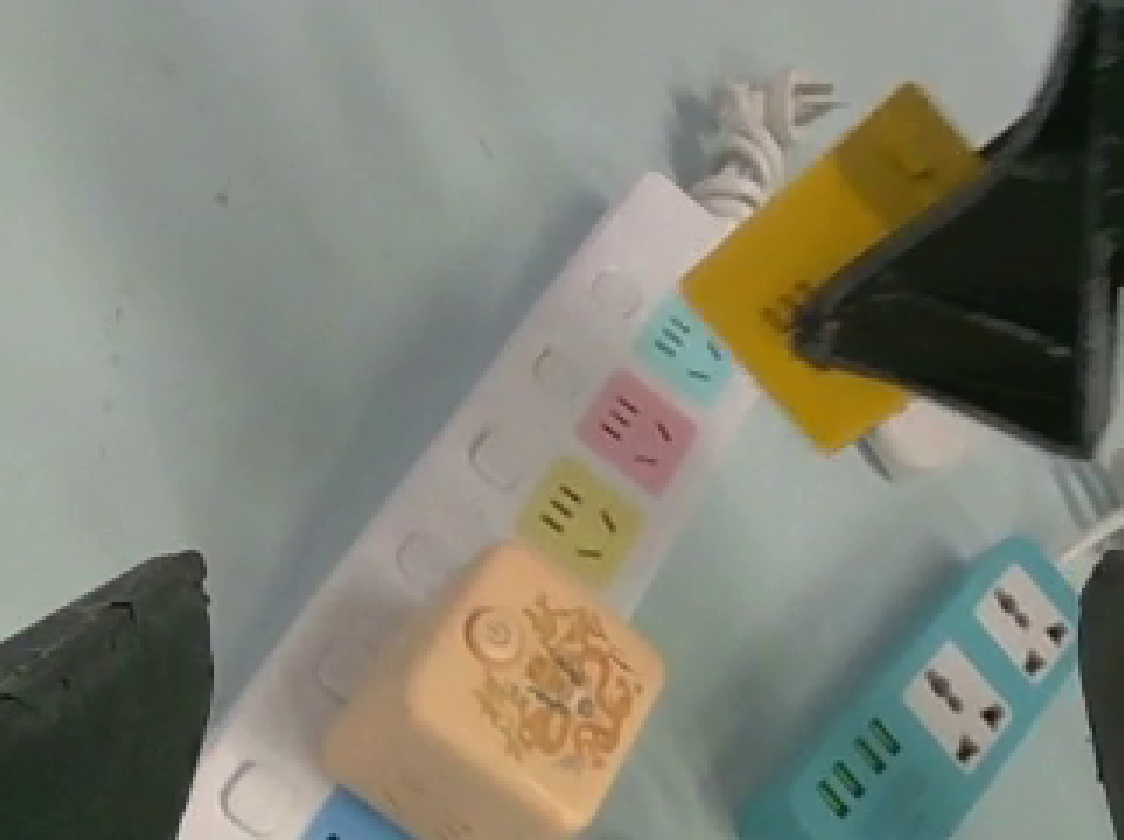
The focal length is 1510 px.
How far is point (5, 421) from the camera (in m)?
0.415
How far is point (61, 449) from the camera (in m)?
0.419
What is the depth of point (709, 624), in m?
0.499
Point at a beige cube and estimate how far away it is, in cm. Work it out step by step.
Pixel: (488, 722)
Opposite edges: (414, 834), (592, 595)
Span in pixels = sqrt((592 - 414)**2 + (834 - 595)**2) = 298 px
Actual span ~ 7.3 cm
Distance from the camera = focal length * actual span / span in pixels = 1510 * 7.3 / 298 = 37.0 cm
